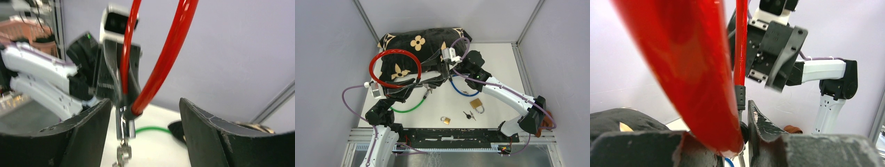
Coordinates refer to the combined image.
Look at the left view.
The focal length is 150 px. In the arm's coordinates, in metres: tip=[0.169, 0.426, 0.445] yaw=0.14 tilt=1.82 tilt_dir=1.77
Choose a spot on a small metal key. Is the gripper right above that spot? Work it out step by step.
Small metal key: at (121, 154)
Spot straight below the gripper: (141, 110)
Error right in the image ≈ -0.008 m
Error up in the image ≈ -0.013 m
Image right, in the arm's axes = (cos(yaw), sin(yaw)) = (cos(0.14), sin(0.14)) = (0.990, 0.140)
Image up, in the arm's axes = (-sin(yaw), cos(yaw)) = (-0.140, 0.990)
Move = error right × image right + error up × image up = -0.008 × (0.990, 0.140) + (-0.013) × (-0.140, 0.990) = (-0.006, -0.014) m
Goal = tip + move = (0.169, 0.426) + (-0.006, -0.014) = (0.163, 0.412) m
Length of the move = √((-0.006)² + (-0.014)²) = 0.015 m
Lined up (within 0.02 m)? 0.015 < 0.02, so yes
